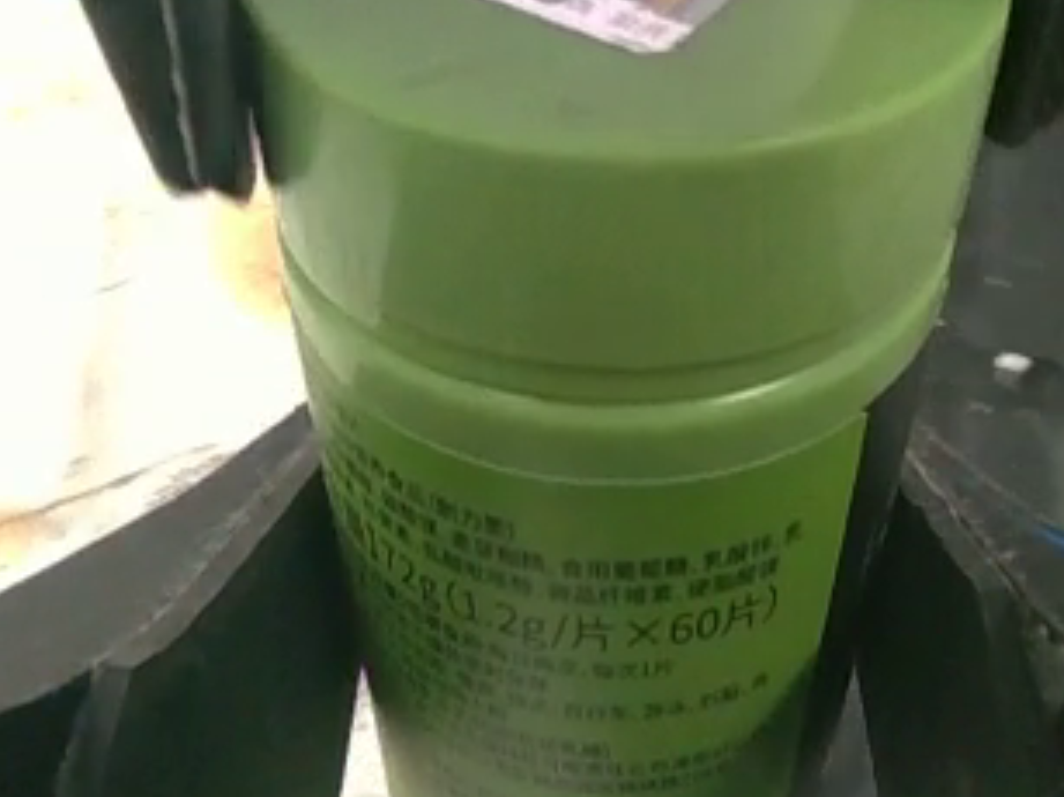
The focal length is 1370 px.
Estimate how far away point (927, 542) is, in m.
0.103
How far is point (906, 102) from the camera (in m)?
0.073
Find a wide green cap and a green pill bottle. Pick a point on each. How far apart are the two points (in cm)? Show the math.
Wide green cap: pixel (532, 195), depth: about 7.1 cm
Green pill bottle: pixel (632, 53), depth: about 7.5 cm
Offset across the image: about 1.0 cm
Depth offset = 7.5 - 7.1 = 0.4 cm
Distance = sqrt(offset across the image^2 + depth offset^2) = sqrt(1.0^2 + 0.4^2) = 1.1 cm
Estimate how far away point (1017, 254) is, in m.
0.305
